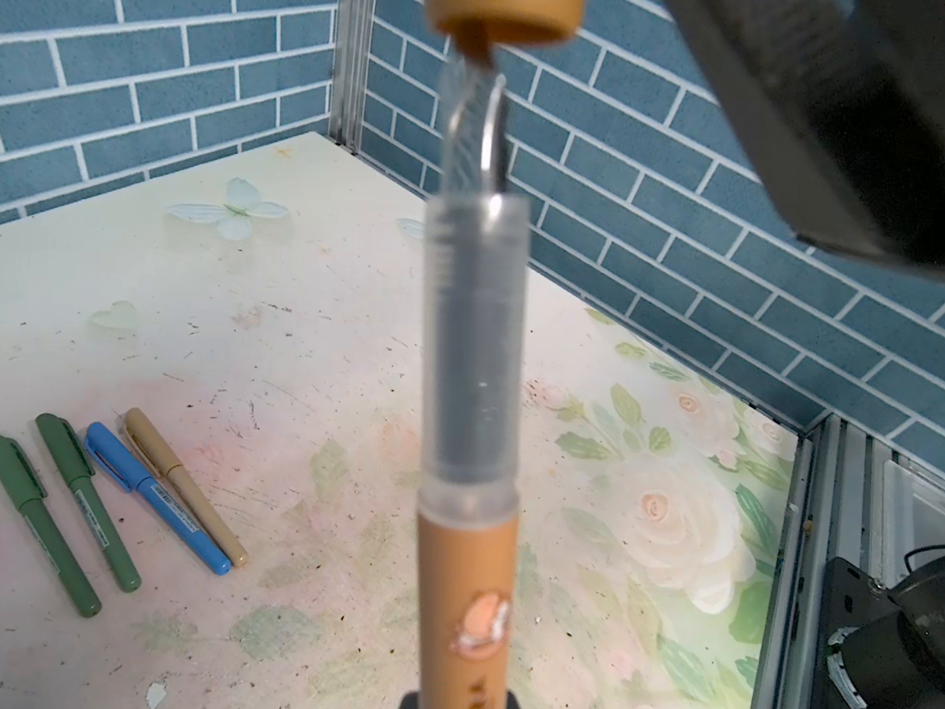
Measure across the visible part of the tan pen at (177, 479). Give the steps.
Physical size ≈ 13.7 cm
Edges: (126, 413), (243, 565)
Apparent size = √((243 − 126)² + (565 − 413)²) = 192 px
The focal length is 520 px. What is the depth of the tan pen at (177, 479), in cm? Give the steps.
Depth = focal length × physical size / apparent size = 520 × 13.7 / 192 = 37.1 cm
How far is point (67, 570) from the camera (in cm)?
30.1
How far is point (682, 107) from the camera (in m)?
0.53
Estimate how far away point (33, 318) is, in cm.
41.1
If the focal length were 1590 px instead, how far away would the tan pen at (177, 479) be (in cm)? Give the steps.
Depth = focal length × physical size / apparent size = 1590 × 13.7 / 192 = 113.5 cm
